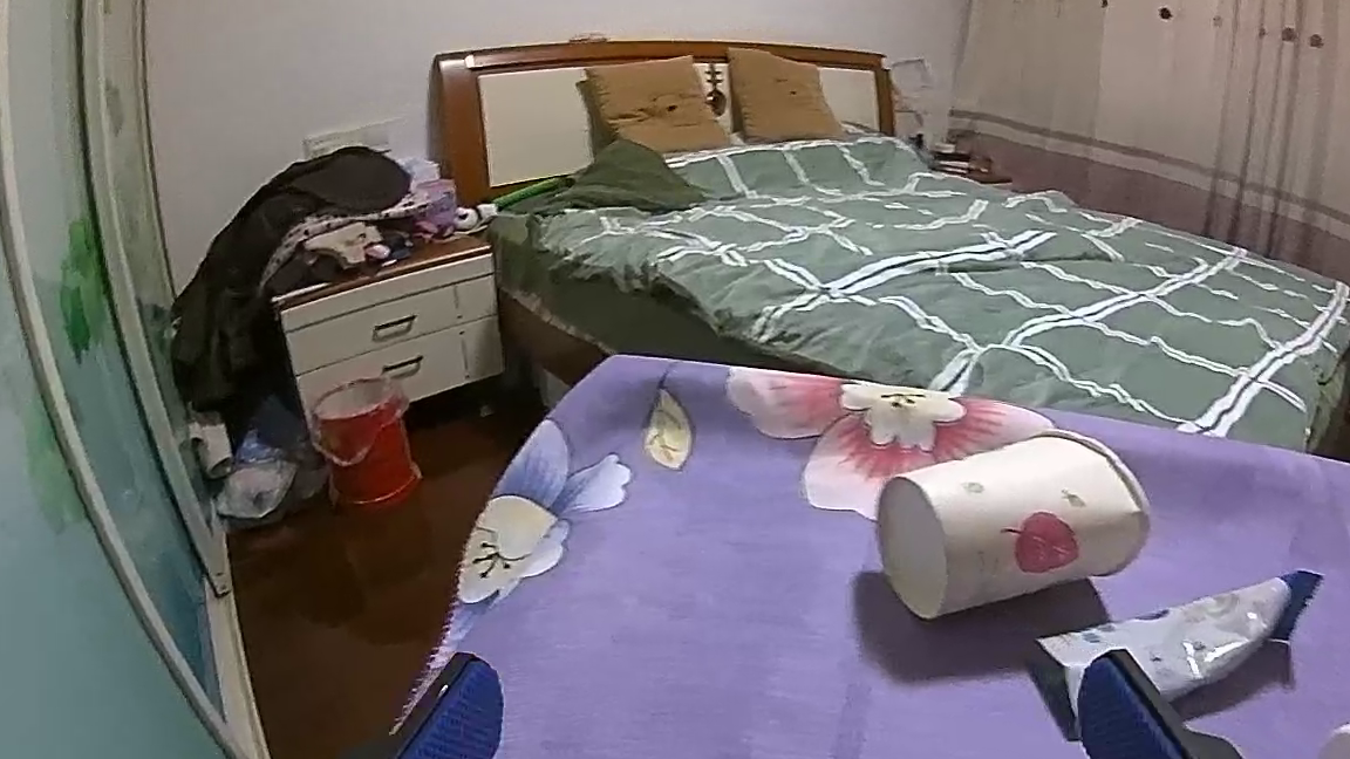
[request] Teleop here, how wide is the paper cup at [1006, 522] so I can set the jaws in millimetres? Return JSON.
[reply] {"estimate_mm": 53}
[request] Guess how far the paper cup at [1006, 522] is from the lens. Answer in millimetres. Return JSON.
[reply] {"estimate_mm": 236}
